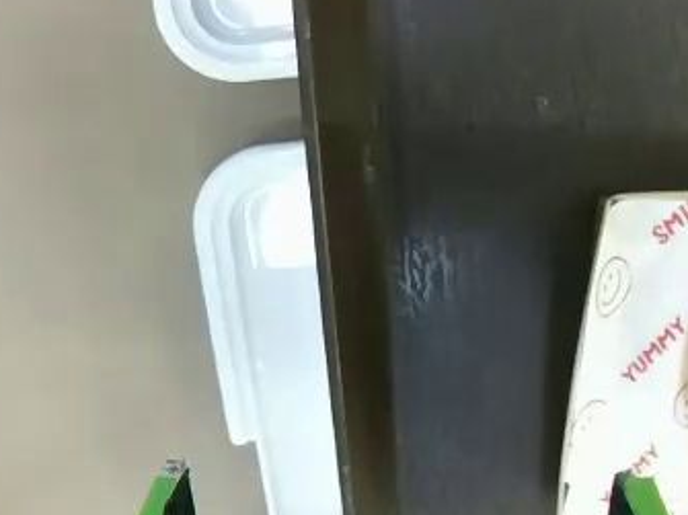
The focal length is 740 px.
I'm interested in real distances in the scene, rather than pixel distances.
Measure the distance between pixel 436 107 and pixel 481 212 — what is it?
33 millimetres

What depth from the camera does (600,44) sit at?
0.649ft

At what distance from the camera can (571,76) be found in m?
0.20

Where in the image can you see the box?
[631,372]

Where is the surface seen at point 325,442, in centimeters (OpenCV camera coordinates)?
(-1.2, 11.8, 46.7)

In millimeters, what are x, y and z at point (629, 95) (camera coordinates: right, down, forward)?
(82, -48, 202)

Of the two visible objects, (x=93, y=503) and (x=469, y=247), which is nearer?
(x=469, y=247)

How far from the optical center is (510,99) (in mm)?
203

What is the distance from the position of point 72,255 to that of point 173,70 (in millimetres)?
127

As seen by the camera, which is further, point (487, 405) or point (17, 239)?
point (17, 239)

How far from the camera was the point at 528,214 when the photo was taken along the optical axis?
0.21m

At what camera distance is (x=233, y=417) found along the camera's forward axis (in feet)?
1.44

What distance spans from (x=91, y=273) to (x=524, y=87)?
1.029ft

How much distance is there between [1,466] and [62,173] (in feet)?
0.74

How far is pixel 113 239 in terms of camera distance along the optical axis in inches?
16.80

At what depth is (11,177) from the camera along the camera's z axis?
16.26 inches

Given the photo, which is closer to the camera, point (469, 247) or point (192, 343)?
point (469, 247)

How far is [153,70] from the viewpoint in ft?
1.30
